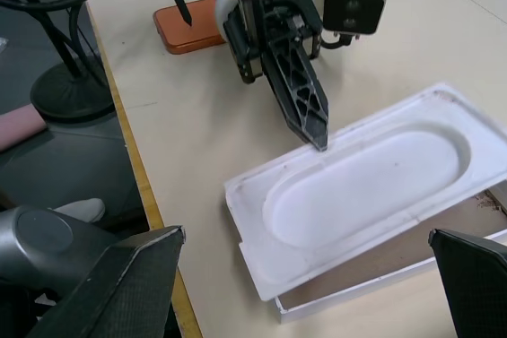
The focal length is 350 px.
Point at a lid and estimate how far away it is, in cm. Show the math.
Location: (311, 209)
Opposite edges: (239, 245), (490, 120)
Span in pixels = √((490 − 239)² + (245 − 120)²) = 280 px
Physical span ≈ 18.5 cm
Depth = focal length × physical span ÷ span in pixels = 350 × 18.5 ÷ 280 = 23.1 cm
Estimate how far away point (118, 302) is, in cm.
6.1
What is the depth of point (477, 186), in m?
0.213
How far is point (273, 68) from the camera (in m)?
0.237
